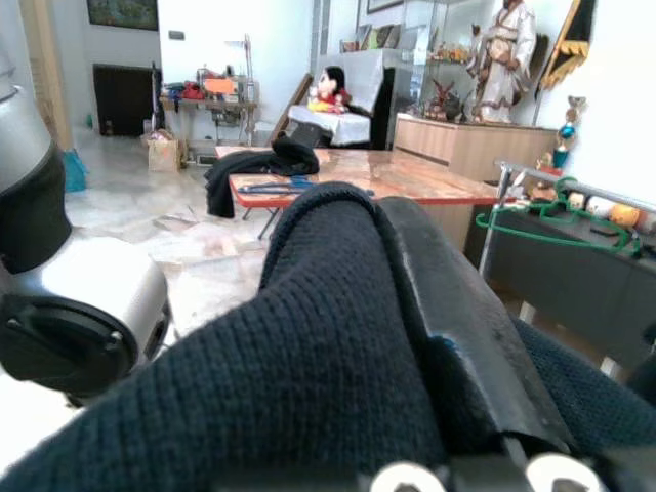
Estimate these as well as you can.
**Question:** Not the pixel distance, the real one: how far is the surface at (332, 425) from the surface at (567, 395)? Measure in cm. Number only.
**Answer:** 5.8

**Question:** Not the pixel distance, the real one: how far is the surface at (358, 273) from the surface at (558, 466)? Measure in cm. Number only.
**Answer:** 5.2

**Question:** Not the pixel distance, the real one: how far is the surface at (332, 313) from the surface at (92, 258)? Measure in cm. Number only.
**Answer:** 27.1

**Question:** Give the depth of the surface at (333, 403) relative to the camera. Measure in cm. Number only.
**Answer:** 7.5

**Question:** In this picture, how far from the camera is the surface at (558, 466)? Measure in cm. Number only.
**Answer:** 7.0

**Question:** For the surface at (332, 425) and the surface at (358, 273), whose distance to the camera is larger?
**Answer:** surface at (358, 273)

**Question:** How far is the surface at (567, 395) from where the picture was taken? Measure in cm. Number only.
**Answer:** 9.4

